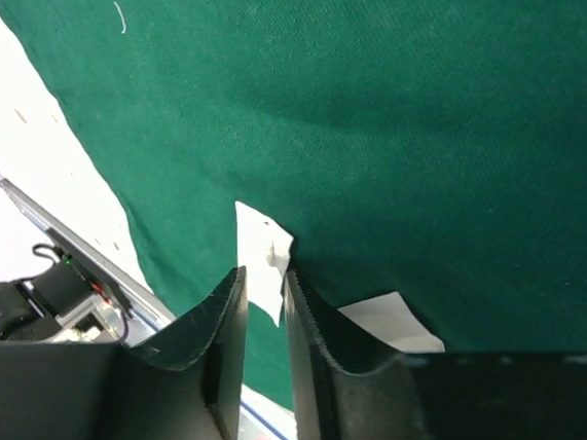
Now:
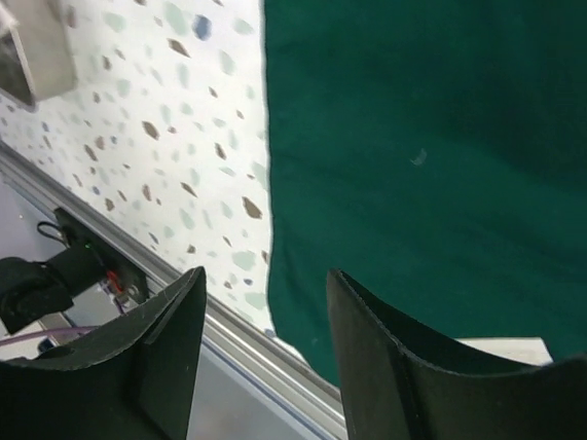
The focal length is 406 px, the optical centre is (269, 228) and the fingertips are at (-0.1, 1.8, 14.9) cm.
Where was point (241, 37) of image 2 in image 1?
out of view
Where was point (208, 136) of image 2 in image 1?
[39, 103]
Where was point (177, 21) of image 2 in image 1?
out of view
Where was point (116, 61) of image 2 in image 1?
out of view
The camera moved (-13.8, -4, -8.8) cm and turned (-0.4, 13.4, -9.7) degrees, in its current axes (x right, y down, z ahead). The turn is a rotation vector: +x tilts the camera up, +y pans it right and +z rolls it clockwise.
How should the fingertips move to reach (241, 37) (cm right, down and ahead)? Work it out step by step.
In image 1: out of view, so can't triangulate
Estimated depth ≈ 23.4 cm
Right of the camera = (x - centre x) * depth / focal length = (241 - 269) * 23.4 / 406 = -1.6 cm
Down from the camera = (y - centre y) * depth / focal length = (37 - 228) * 23.4 / 406 = -11.0 cm
Offset = (right, down, depth) - fingertips = (-1.6, -11.0, 23.4) - (-0.1, 1.8, 14.9) = (-1.5, -12.8, 8.5) cm
Between the fingers? no
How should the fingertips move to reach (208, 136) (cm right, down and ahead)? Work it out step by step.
In image 1: (39, 103)
Lens distortion: small
Without the rotation = (39, 103) rotated by (0.4, -13.4, 9.7) degrees = (-77, 24)
Shift in x = -77 - 208 = -285 px
Pixels from centre = -77 - 269 = -346 px
Depth = (focal length * move right - pixels from centre * move ahead) / shift = (406 * (-13.8) - (-346) * (-8.8)) / (-285) = (-5602.8 - 3044.8) / (-285) = -8647.6 / (-285) = 30.3 cm
Right of the camera = (x - centre x) * depth / focal length = (208 - 269) * 30.3 / 406 = -4.6 cm
Down from the camera = (y - centre y) * depth / focal length = (136 - 228) * 30.3 / 406 = -6.9 cm
Offset = (right, down, depth) - fingertips = (-4.6, -6.9, 30.3) - (-0.1, 1.8, 14.9) = (-4.5, -8.7, 15.4) cm
Between the fingers? no
